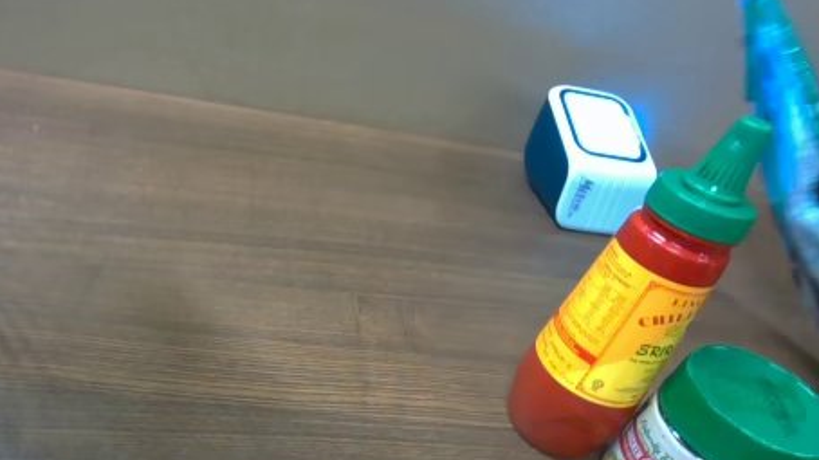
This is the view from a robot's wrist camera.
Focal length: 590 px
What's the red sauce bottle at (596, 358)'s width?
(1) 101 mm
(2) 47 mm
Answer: 2
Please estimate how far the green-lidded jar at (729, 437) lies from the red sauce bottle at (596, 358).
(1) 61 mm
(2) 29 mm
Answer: 1
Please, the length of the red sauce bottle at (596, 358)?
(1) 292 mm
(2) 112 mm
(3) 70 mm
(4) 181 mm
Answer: 4
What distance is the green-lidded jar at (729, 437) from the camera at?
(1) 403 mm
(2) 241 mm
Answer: 2
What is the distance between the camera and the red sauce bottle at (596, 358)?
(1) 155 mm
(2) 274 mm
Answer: 2
